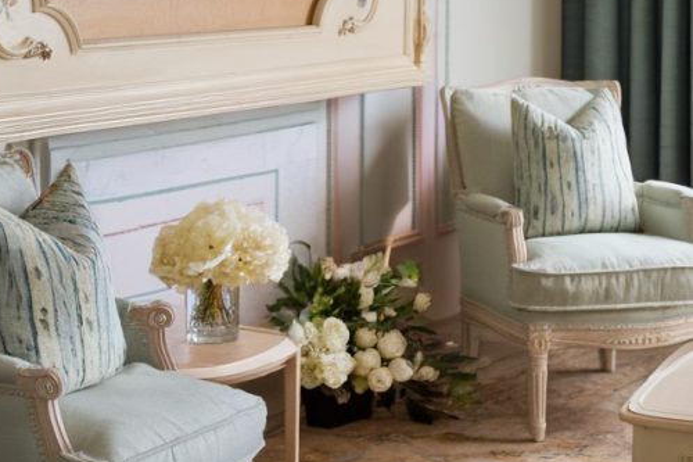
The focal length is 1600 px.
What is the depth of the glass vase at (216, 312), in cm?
344.1
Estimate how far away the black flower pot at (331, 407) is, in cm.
425.0
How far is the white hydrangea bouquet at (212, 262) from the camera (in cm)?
338.5
